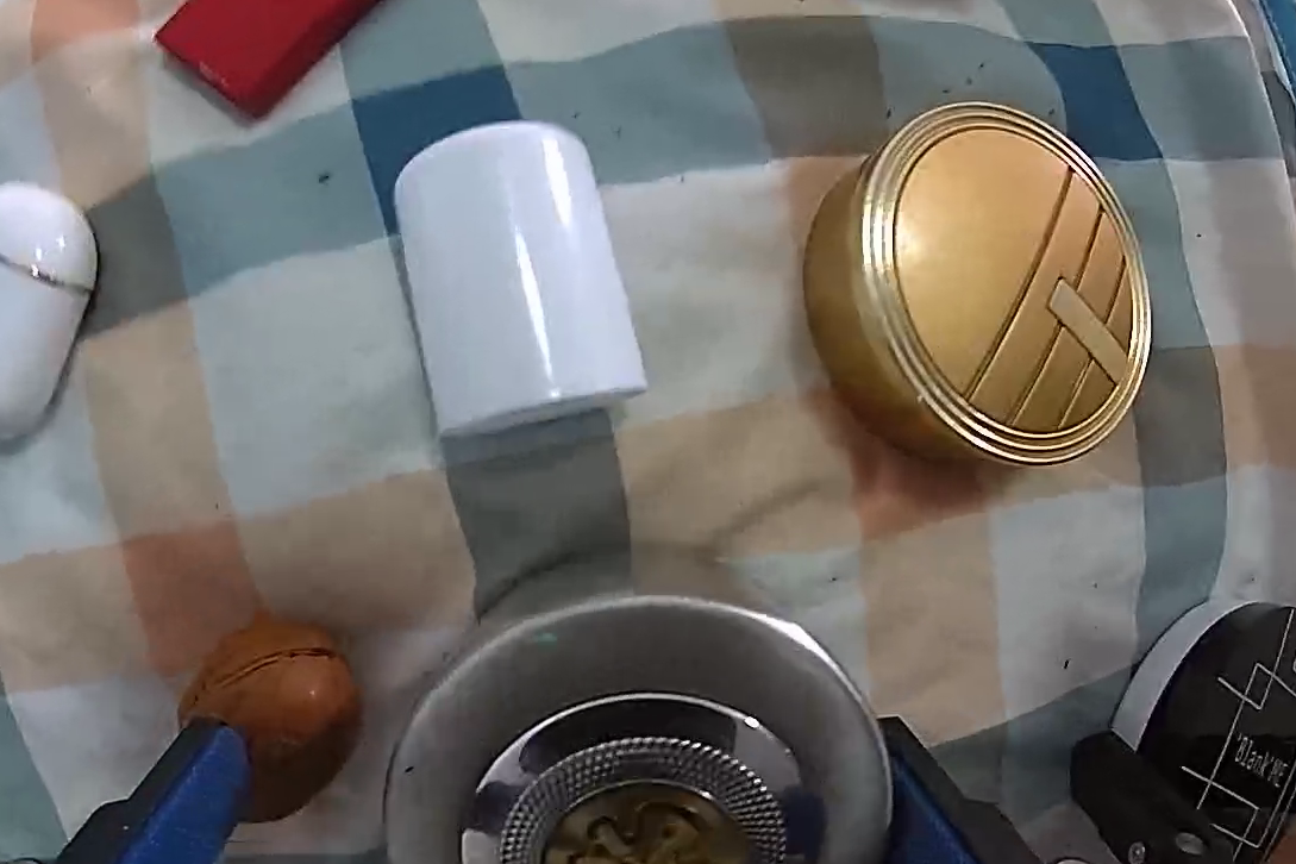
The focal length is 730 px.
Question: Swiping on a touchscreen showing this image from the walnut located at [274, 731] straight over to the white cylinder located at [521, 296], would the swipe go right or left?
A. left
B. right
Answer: B

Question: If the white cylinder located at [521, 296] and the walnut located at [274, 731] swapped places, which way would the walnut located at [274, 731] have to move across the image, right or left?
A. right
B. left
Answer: A

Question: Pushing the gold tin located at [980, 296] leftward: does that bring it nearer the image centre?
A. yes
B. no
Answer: A

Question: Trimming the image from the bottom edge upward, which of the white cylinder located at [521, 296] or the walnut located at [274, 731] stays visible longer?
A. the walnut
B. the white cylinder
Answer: B

